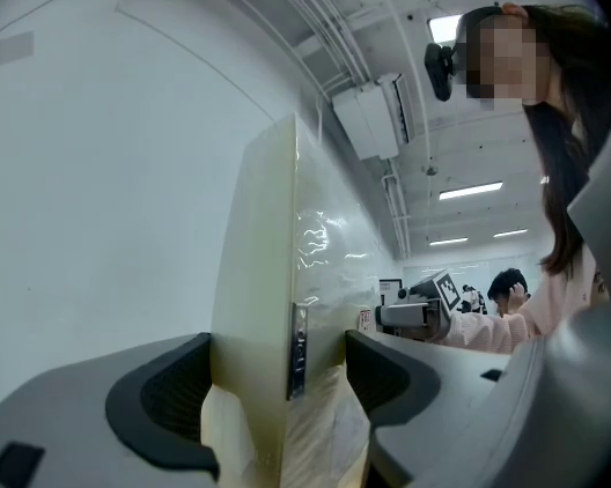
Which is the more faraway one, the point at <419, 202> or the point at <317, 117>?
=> the point at <419, 202>
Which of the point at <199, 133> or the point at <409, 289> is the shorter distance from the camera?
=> the point at <409, 289>
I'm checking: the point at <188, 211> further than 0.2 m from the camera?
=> yes
